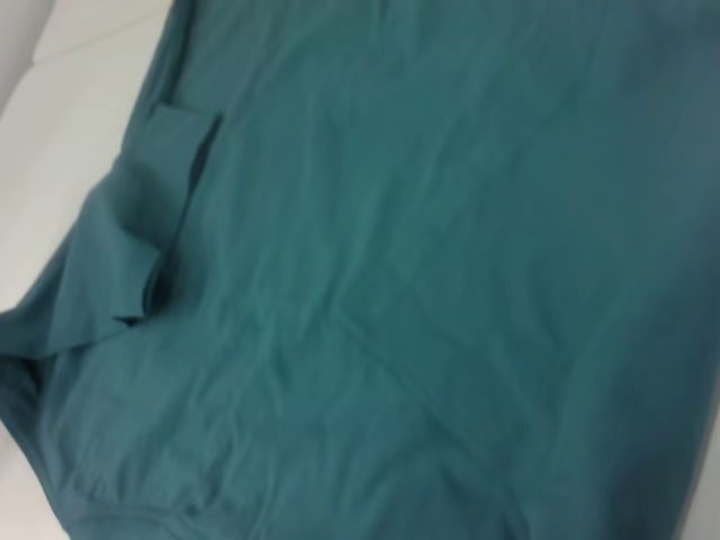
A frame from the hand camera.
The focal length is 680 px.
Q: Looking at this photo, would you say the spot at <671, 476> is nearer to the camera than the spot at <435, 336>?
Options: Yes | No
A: Yes
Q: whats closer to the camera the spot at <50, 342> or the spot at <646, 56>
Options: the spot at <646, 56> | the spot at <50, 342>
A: the spot at <646, 56>
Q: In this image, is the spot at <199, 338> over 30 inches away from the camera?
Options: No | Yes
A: No
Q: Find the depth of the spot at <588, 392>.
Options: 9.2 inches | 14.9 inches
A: 9.2 inches
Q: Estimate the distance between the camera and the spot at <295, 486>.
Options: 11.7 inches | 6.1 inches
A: 11.7 inches
